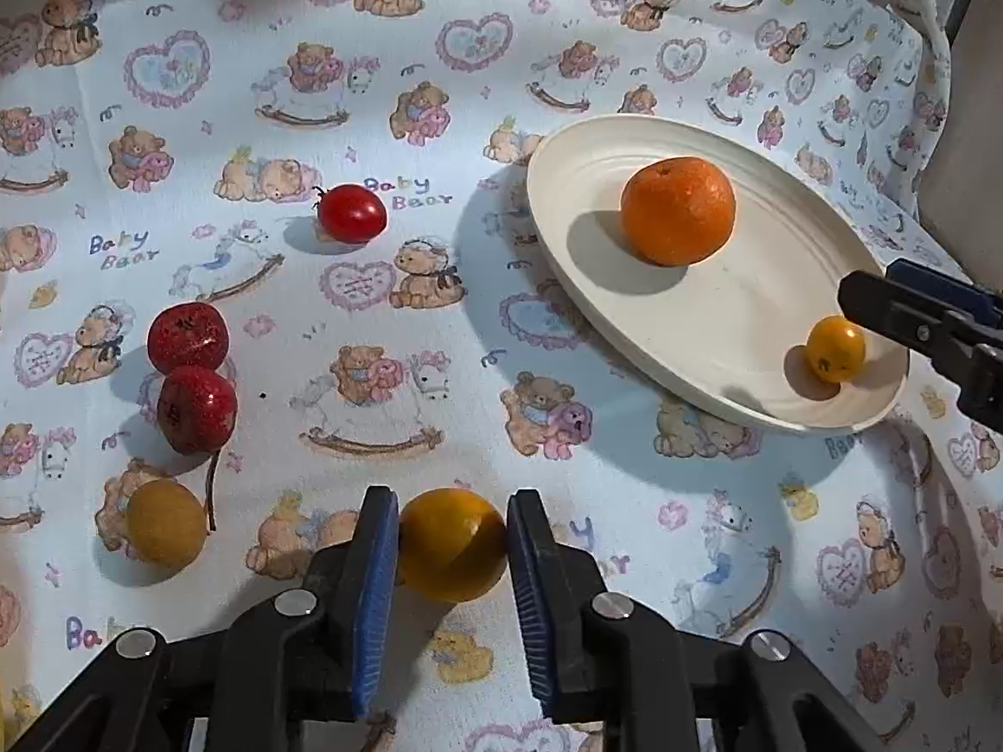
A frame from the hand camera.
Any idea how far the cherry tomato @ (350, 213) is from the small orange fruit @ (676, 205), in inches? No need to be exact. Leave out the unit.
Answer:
5
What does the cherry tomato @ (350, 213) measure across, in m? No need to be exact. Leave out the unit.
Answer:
0.03
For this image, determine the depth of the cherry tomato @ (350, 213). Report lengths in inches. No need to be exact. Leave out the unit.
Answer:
8
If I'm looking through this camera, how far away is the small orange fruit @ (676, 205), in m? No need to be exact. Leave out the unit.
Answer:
0.18
